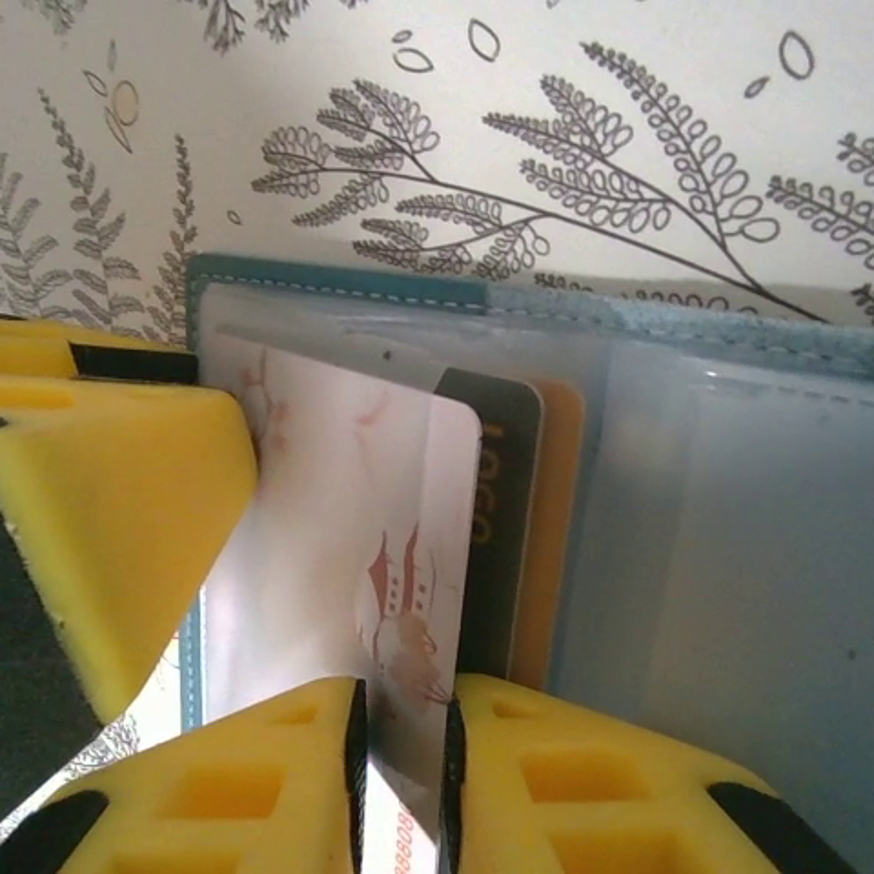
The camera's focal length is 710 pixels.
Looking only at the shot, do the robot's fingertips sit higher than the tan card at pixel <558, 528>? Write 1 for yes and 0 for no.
0
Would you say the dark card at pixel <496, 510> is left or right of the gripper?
right
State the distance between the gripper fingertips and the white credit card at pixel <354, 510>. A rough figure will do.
1 in
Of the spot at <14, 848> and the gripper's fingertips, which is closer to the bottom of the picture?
the spot at <14, 848>
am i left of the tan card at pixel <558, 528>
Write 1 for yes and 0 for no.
1
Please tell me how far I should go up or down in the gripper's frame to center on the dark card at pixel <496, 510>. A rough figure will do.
up: 1 in
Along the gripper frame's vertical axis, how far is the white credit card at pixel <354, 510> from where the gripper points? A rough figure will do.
up: 1 in
